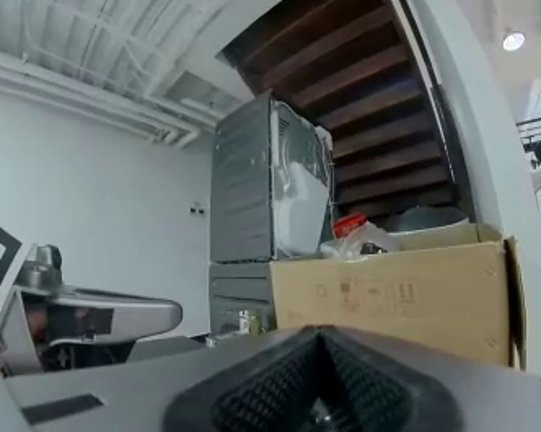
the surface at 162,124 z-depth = 2.4 m.
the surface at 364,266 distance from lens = 0.4 m.
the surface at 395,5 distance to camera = 1.1 m.
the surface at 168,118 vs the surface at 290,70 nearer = The surface at 290,70.
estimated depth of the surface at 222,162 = 1.4 m.
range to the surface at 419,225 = 1.1 m.
